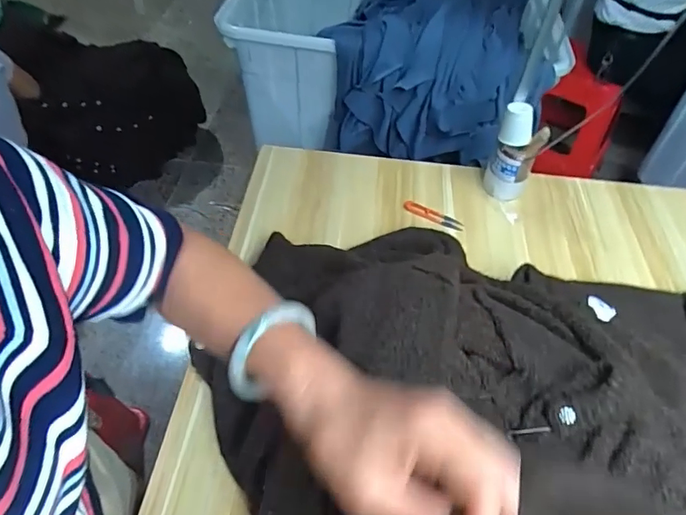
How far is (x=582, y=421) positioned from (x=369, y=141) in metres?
1.01

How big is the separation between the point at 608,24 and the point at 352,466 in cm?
184.0

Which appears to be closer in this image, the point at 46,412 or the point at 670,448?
the point at 46,412

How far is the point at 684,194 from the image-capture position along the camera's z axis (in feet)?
3.35

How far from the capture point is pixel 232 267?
14.76 inches

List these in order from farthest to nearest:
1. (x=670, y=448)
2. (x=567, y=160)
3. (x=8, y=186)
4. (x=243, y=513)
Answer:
1. (x=567, y=160)
2. (x=243, y=513)
3. (x=670, y=448)
4. (x=8, y=186)

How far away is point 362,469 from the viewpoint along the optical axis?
26.6cm

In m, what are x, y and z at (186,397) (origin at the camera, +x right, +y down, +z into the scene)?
(-0.224, 0.200, 0.701)

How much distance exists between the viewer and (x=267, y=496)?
1.667 ft

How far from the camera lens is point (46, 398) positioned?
0.939ft

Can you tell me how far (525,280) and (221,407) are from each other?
0.47 metres

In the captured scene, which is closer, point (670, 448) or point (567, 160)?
point (670, 448)

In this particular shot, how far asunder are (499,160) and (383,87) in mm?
396

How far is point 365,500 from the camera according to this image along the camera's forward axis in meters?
0.26

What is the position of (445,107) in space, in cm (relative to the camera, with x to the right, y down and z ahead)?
(23.9, -35.0, 113.7)

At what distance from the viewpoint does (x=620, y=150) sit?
2495mm

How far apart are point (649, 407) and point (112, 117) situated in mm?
1834

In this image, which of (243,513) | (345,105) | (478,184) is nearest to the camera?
(243,513)

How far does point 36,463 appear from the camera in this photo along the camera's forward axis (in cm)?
28.2

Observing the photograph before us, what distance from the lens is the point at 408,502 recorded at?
0.843 ft

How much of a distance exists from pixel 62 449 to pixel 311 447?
158 millimetres

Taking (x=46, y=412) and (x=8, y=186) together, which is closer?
(x=8, y=186)

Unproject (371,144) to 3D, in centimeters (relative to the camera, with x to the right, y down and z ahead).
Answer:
(8.0, -31.4, 135.7)
